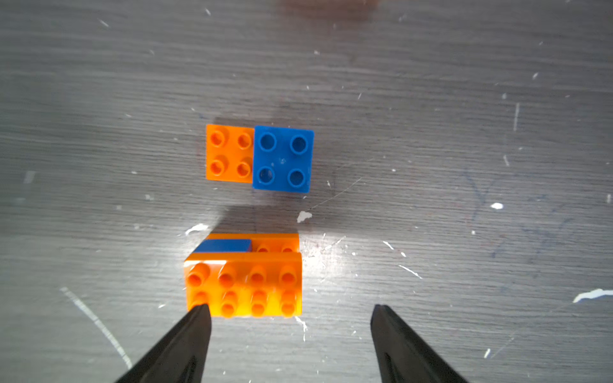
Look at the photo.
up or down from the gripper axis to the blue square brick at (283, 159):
up
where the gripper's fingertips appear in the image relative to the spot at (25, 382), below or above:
above
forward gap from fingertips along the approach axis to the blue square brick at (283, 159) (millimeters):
46
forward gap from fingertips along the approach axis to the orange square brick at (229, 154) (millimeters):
63
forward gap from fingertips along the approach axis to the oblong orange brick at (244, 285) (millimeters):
22
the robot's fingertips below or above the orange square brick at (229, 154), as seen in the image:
below
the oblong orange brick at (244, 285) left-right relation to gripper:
left
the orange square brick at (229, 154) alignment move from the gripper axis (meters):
left: 0.04, up: 0.05
